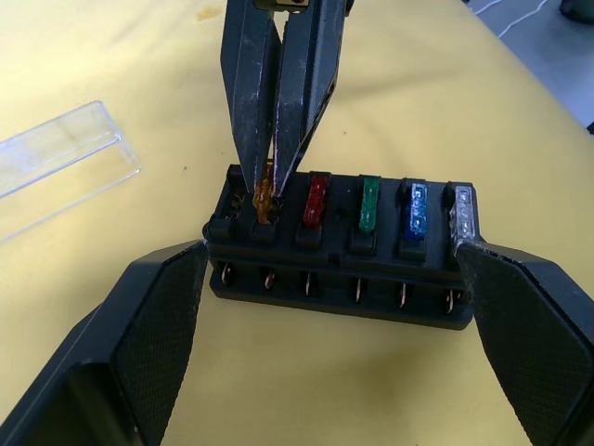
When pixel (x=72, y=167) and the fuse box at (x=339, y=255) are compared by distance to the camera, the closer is the fuse box at (x=339, y=255).
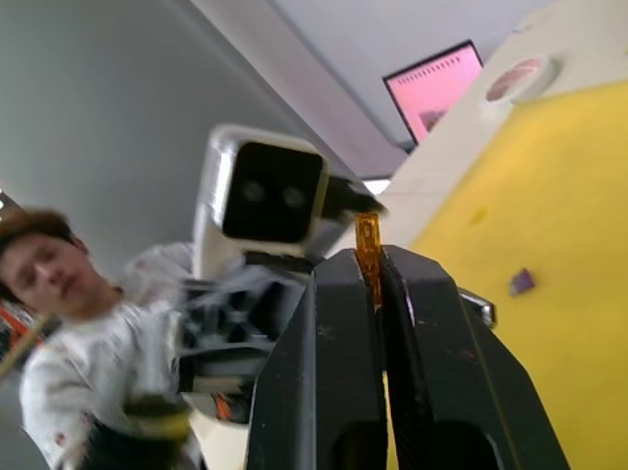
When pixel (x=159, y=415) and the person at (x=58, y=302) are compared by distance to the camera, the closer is pixel (x=159, y=415).
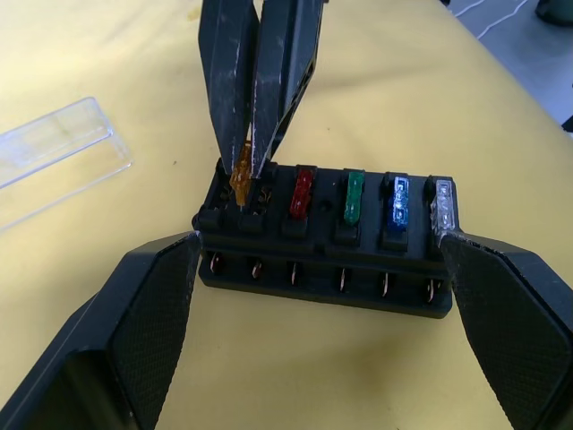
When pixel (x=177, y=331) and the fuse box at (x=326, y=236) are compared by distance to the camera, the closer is pixel (x=177, y=331).
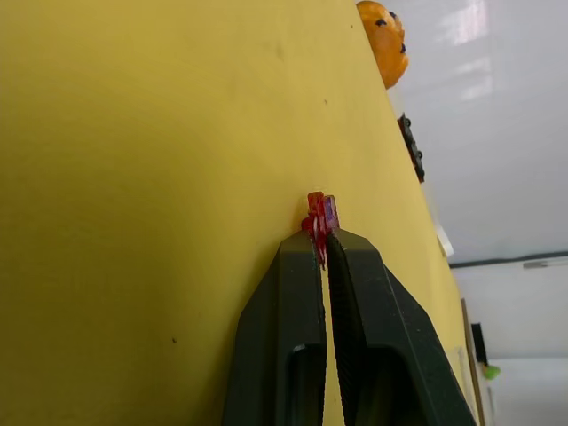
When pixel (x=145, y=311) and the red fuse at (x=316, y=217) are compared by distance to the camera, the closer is pixel (x=145, y=311).
